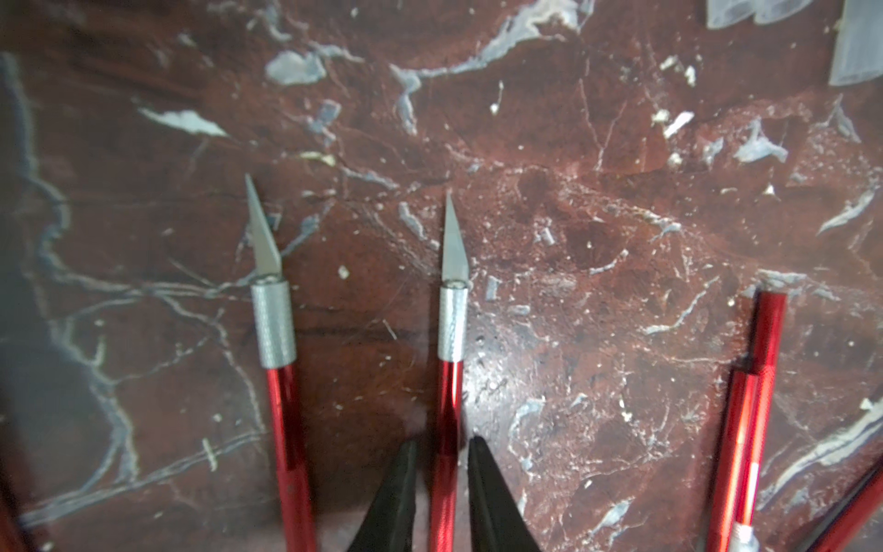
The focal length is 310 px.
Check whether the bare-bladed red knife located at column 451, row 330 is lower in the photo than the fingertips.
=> No.
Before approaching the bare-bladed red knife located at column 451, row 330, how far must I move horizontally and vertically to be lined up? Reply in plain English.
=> Aligning the claw with the bare-bladed red knife located at column 451, row 330 in the end effector's frame takes 3 millimetres right and 35 millimetres up.
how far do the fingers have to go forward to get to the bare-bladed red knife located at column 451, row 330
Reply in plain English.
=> The forward offset of the bare-bladed red knife located at column 451, row 330 from the gripper's fingertips along the tool axis is 9 millimetres.
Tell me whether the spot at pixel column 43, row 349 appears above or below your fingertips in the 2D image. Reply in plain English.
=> In the 2D image, the spot at pixel column 43, row 349 is above the fingertips.
